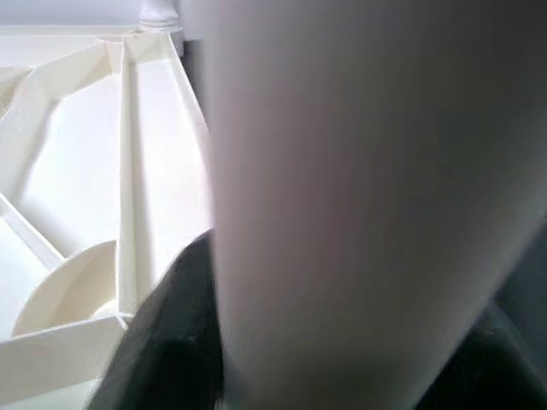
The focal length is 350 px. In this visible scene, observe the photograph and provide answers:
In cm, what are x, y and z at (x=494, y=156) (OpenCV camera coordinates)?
(3.1, -0.6, 4.9)

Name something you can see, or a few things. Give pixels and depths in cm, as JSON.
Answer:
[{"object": "leg", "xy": [359, 196], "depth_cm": 5.2}]

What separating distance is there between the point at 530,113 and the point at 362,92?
0.070ft

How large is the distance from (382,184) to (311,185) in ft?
0.035

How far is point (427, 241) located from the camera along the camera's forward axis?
0.055 m

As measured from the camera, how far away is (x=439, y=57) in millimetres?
44

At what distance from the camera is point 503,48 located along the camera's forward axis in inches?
1.64

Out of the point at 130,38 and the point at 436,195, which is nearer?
the point at 436,195

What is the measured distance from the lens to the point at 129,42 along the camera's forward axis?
0.373 m

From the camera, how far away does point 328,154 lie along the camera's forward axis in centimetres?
5.2

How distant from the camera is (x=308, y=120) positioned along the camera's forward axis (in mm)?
52

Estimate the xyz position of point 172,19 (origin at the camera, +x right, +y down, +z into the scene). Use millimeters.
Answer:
(-110, -198, 373)

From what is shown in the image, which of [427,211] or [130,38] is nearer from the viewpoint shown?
[427,211]

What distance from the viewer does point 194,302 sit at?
0.197 ft

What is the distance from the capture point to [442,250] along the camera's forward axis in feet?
0.185
